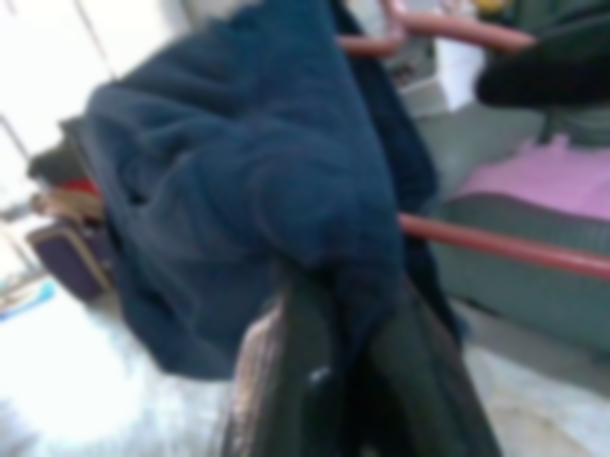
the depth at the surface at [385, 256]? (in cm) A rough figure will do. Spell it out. seven centimetres
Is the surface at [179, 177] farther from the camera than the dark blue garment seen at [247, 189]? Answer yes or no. yes
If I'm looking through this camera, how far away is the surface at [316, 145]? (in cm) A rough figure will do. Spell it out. eight centimetres
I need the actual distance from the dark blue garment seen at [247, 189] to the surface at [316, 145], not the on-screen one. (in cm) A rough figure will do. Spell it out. two centimetres
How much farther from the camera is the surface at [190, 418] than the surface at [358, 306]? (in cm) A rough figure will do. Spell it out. one hundred ten centimetres
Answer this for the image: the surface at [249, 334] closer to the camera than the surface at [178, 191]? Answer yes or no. yes
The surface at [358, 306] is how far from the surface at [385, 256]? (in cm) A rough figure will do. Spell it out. one centimetre
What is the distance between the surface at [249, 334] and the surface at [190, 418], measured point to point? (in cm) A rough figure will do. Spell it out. one hundred twenty-nine centimetres
